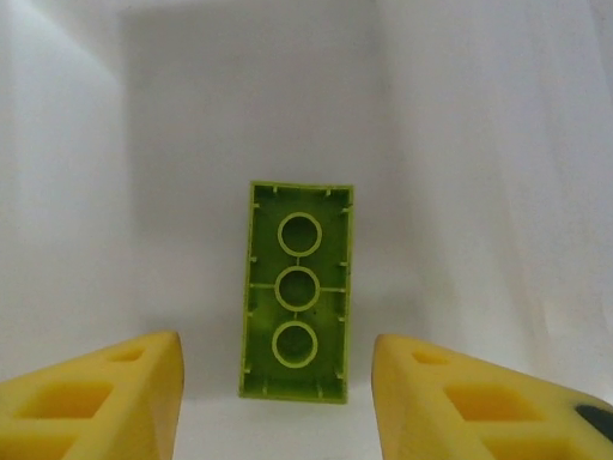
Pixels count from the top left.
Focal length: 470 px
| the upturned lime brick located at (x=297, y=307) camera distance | 5 inches |
